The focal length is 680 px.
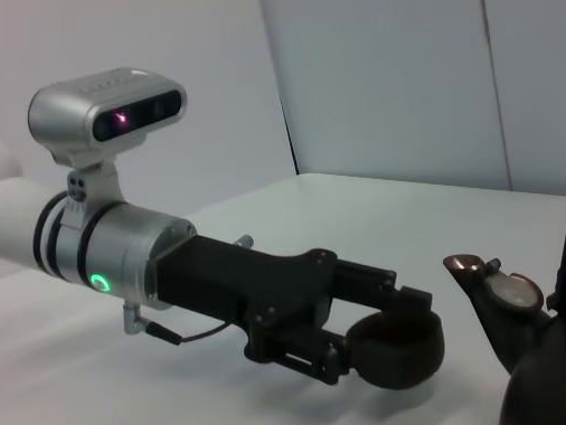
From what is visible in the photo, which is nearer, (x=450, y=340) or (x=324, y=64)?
(x=450, y=340)

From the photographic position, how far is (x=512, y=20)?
650mm

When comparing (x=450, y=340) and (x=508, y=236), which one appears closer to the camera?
(x=450, y=340)

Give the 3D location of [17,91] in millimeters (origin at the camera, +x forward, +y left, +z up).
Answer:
(801, 308, 141)

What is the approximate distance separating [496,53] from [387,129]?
196 millimetres

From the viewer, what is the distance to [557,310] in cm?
24.5

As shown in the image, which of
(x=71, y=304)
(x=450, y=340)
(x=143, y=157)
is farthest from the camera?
(x=143, y=157)

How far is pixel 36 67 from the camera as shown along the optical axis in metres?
0.809

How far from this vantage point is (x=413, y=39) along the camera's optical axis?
2.502 ft

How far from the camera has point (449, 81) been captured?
73.9 cm

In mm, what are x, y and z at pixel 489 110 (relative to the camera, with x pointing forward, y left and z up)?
(707, -216, 107)

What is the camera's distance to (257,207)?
0.888m

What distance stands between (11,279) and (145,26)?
35.4 centimetres

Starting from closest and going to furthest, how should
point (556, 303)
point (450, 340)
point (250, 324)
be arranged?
1. point (556, 303)
2. point (250, 324)
3. point (450, 340)

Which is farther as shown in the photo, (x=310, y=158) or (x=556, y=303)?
(x=310, y=158)

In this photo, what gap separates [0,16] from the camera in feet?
2.564

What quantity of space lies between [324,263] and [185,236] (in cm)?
8.7

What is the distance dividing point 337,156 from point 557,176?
347 millimetres

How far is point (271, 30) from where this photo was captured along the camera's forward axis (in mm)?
978

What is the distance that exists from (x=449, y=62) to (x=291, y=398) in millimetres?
462

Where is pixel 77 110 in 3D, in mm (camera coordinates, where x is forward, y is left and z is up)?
(354, 106, 53)

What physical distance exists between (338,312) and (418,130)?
0.365m

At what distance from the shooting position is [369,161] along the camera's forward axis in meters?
0.897
